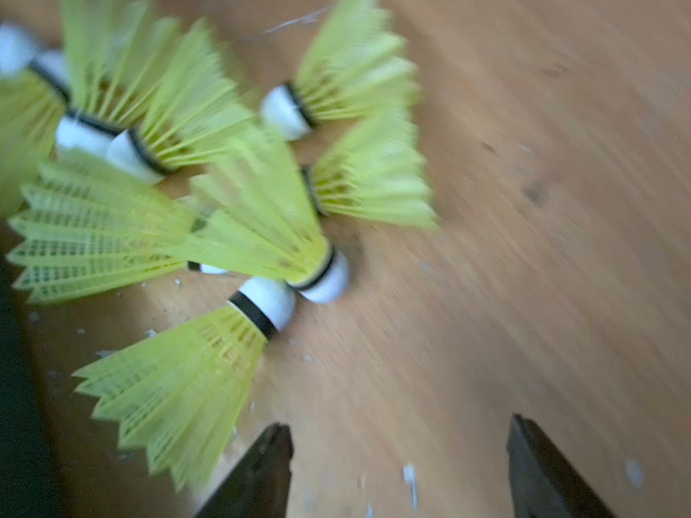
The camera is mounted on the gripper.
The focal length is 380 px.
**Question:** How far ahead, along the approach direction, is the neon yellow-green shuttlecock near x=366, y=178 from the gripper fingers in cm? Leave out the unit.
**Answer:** 10.6

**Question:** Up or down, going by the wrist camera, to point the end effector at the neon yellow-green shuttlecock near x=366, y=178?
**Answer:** up

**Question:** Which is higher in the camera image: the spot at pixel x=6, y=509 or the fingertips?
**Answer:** the fingertips

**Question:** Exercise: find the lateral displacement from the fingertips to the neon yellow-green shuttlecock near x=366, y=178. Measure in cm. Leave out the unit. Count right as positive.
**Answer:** -1.0

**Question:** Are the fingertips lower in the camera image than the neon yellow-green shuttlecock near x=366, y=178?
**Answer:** yes

